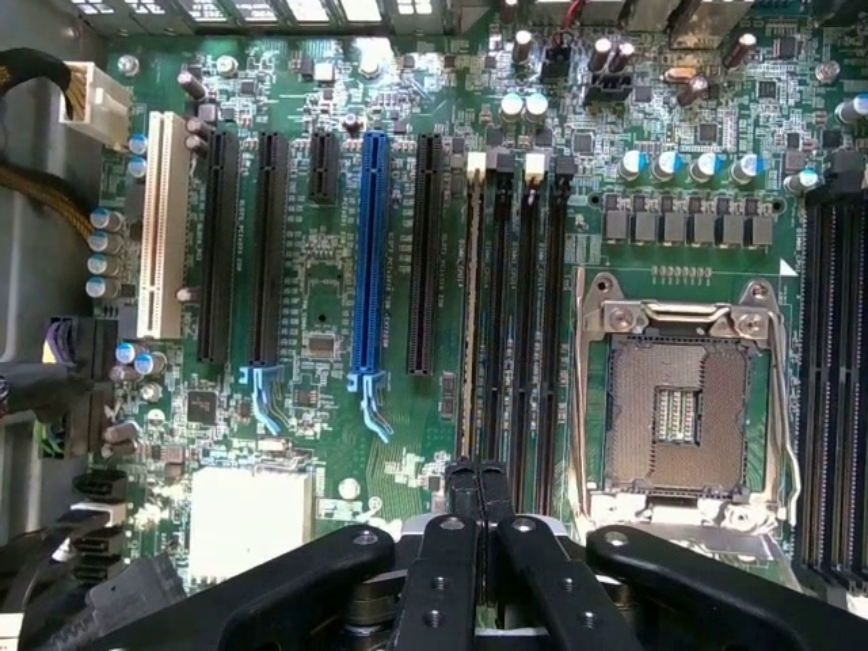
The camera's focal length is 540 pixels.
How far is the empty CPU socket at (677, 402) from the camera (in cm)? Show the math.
Physical size ~ 5.7 cm
Edges: (674, 494), (680, 338)
Apparent size = sqrt((680 - 674)**2 + (494 - 338)**2) = 156 px
Distance from the camera = focal length * physical size / apparent size = 540 * 5.7 / 156 = 19.7 cm
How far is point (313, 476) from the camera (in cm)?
20.8
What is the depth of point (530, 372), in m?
0.20
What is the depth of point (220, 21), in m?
0.21
